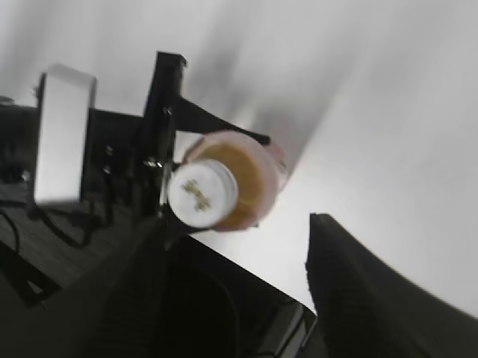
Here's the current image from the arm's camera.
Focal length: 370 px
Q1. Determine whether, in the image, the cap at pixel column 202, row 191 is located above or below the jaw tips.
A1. above

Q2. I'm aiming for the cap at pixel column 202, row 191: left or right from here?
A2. left

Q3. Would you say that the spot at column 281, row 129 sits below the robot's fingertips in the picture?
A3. no

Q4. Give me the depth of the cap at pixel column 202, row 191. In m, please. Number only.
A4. 0.163

